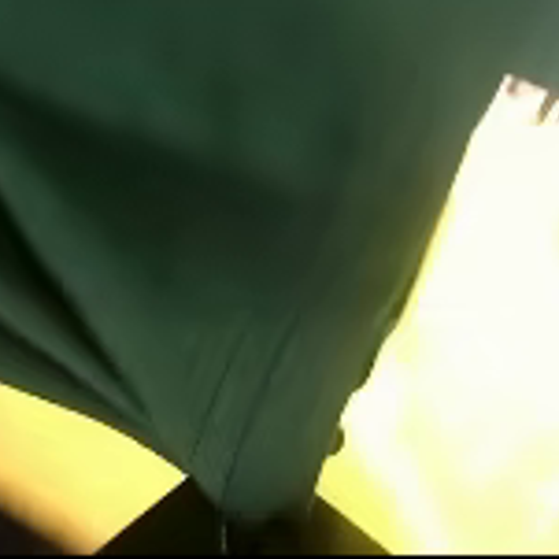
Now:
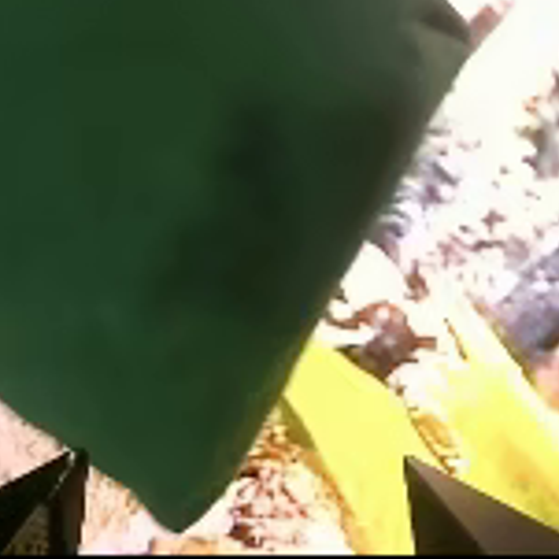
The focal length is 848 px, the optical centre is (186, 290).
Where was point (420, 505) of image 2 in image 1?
on the gripper
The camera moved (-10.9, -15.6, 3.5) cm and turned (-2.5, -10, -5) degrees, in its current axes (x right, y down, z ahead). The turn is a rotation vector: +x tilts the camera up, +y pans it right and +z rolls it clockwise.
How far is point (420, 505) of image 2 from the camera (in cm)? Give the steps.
Match in image 1: it moves with the camera, so can't triangulate
Depth: about 15.2 cm
